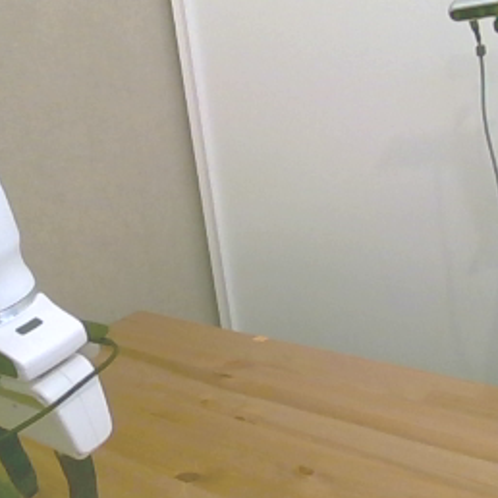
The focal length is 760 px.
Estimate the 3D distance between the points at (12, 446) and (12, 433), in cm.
1.3
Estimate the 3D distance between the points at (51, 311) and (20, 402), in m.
0.081
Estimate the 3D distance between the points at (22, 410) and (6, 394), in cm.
2.1
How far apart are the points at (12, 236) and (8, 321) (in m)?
0.067
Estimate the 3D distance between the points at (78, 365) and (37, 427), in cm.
7.2
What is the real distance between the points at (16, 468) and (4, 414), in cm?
8.8
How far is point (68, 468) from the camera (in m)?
0.640
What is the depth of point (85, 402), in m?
0.600
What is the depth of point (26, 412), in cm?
63.1
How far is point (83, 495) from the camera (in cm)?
66.3
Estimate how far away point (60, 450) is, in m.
0.636
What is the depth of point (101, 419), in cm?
61.1
